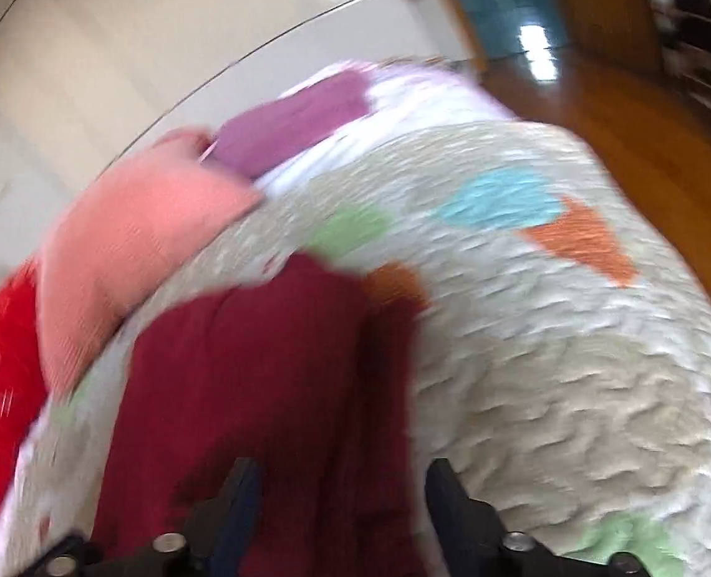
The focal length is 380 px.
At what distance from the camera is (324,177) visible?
0.454m

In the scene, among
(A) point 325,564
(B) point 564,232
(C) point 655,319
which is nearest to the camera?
(A) point 325,564

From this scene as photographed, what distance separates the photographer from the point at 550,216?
23.4cm

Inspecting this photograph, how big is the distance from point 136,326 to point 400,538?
1.412 feet

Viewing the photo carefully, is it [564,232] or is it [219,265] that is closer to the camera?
[564,232]

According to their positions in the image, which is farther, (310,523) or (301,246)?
(301,246)

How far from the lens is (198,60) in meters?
1.536

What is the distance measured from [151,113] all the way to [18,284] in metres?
1.470

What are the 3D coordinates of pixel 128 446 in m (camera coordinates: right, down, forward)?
(-0.147, 0.095, 0.202)

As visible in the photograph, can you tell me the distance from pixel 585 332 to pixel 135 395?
0.282 meters

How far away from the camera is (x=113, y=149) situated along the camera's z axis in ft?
5.801

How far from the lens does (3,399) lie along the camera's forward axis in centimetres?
44.5

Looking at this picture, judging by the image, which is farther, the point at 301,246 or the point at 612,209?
the point at 301,246

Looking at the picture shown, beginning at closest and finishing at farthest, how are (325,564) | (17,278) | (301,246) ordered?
(325,564)
(301,246)
(17,278)

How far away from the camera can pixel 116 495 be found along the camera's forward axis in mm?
179

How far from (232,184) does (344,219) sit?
0.644 ft

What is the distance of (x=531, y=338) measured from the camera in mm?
177

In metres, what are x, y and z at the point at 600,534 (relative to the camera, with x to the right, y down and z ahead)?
(0.095, 0.085, 0.101)

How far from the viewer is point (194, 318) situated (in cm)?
23.8

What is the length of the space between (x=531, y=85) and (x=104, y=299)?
2232 mm

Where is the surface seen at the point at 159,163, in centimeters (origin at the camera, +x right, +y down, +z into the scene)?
(-27.8, -19.7, 49.5)

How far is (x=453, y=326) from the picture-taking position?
0.676 ft

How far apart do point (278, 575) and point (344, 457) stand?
57 millimetres
